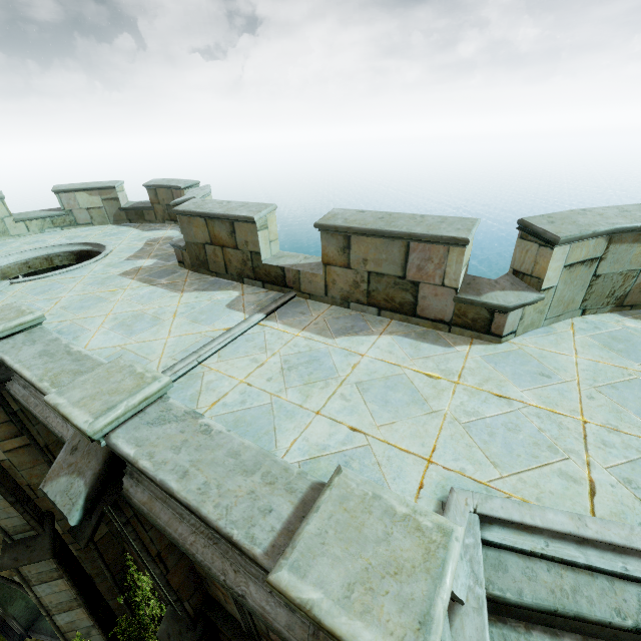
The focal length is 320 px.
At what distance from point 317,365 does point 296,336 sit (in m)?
0.82

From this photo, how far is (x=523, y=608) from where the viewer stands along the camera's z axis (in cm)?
222

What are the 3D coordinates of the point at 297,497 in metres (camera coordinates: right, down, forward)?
(-0.18, 1.43, 2.60)

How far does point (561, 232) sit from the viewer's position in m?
4.09

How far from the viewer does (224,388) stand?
13.2ft

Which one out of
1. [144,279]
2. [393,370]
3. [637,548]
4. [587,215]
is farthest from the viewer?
[144,279]

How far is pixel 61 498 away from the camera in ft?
11.2

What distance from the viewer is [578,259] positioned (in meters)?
4.41

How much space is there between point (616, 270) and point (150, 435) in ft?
21.4

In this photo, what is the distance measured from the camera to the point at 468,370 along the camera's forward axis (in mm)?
4086

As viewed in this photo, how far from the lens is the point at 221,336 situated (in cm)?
492

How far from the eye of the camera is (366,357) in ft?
14.5

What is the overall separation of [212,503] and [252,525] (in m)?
0.40

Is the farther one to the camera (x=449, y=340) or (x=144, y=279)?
(x=144, y=279)

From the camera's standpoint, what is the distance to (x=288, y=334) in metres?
5.05

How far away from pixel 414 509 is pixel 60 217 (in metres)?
15.5

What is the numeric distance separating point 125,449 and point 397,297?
3985 millimetres

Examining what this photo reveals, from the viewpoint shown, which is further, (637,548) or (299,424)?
(299,424)

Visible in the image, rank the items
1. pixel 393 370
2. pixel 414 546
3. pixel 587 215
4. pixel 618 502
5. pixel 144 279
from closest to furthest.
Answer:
pixel 414 546 < pixel 618 502 < pixel 393 370 < pixel 587 215 < pixel 144 279

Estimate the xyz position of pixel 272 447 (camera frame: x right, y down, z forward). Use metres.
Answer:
(-0.48, 1.27, 3.22)

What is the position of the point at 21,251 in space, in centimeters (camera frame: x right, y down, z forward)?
(-922, -212, 988)

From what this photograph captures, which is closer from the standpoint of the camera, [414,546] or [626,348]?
[414,546]

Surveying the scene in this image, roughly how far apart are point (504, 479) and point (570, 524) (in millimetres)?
509
